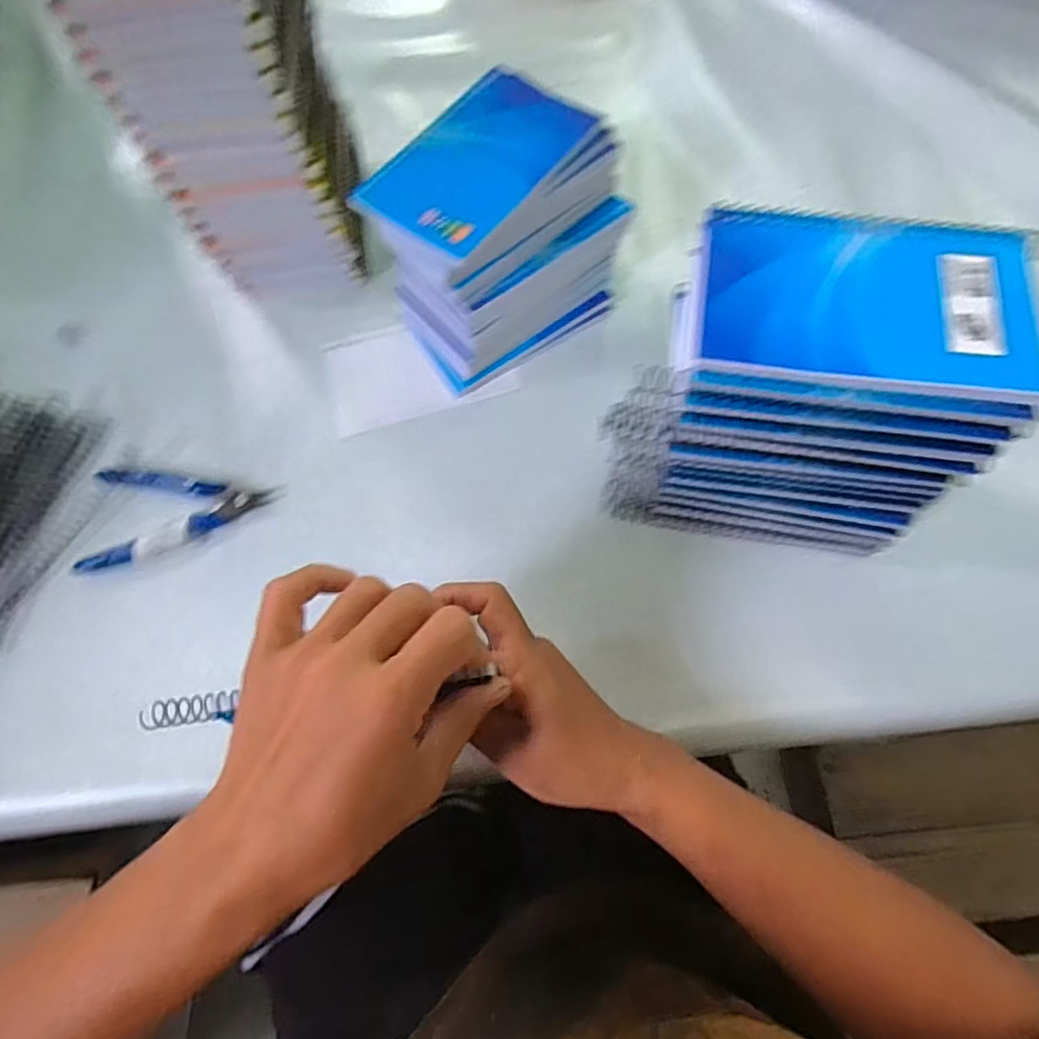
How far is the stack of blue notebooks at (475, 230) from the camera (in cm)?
40.2
